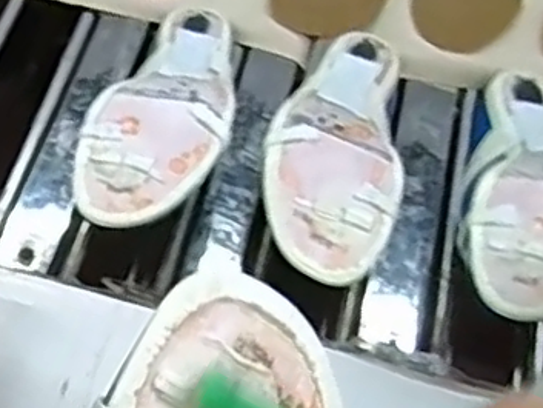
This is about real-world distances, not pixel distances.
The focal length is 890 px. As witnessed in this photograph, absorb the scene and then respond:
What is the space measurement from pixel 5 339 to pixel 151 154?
0.508 feet

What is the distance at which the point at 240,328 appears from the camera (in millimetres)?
292

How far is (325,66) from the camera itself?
0.710 m

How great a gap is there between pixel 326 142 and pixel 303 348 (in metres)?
0.330

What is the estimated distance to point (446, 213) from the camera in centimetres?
70.4

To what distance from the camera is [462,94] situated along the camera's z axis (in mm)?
772

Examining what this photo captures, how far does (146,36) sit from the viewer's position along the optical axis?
30.19 inches

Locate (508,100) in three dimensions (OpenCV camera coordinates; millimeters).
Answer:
(183, -79, 742)

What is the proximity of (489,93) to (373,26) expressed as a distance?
5.10 inches

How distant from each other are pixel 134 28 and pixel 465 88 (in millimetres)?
282

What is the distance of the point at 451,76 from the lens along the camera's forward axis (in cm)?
77.6

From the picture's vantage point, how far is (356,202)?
0.600 metres

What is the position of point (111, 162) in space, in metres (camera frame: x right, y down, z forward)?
(-0.107, -0.028, 0.590)

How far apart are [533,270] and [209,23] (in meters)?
0.321

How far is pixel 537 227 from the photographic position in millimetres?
604

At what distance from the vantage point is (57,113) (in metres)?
0.704

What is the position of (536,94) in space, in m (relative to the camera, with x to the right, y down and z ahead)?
(0.206, -0.084, 0.748)
